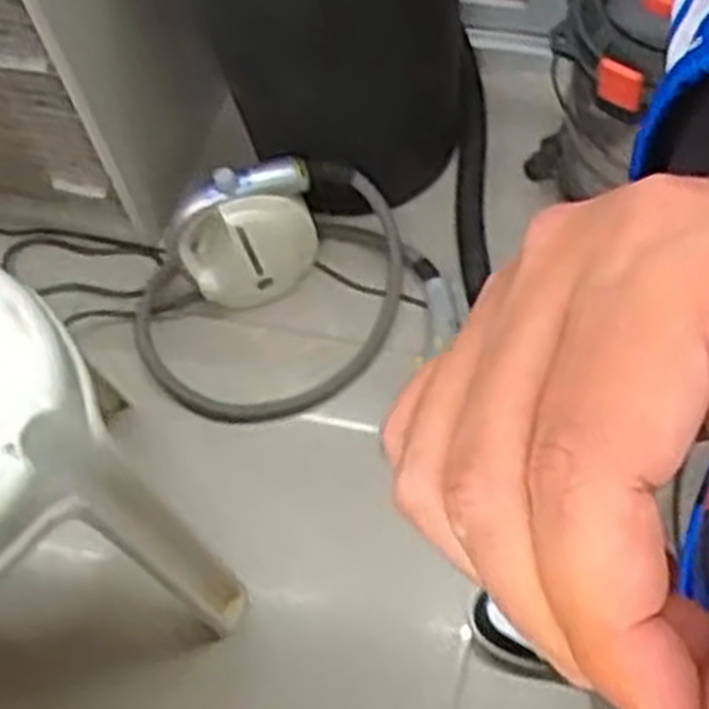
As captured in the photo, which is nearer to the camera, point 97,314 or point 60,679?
point 60,679

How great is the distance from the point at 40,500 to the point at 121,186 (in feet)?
1.94

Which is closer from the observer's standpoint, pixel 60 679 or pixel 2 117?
pixel 60 679

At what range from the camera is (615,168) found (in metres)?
1.42

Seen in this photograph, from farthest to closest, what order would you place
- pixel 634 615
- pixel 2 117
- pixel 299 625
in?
1. pixel 2 117
2. pixel 299 625
3. pixel 634 615

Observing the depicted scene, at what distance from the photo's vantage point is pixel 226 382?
148.4cm

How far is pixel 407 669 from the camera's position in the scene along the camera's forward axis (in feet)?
4.03

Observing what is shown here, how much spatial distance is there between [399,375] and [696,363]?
1203 mm

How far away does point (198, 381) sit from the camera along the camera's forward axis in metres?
1.48

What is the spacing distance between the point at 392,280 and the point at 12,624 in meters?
0.59

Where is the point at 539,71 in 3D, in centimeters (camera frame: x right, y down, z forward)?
(26.4, -40.4, 153.7)

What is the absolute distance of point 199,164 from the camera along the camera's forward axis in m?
1.47

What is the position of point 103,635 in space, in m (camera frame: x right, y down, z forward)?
(-0.275, 0.305, 1.307)

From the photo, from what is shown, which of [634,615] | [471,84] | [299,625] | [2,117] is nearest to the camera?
[634,615]

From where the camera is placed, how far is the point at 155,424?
1.44m

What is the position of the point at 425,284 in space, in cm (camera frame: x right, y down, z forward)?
(9.0, -8.8, 138.5)

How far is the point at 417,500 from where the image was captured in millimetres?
195

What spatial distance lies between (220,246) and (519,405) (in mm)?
1210

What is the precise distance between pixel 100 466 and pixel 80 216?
643mm

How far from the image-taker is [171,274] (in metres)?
1.45

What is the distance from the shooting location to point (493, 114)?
1528 mm

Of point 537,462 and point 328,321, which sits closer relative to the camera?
point 537,462

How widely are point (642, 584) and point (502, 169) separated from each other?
1336mm
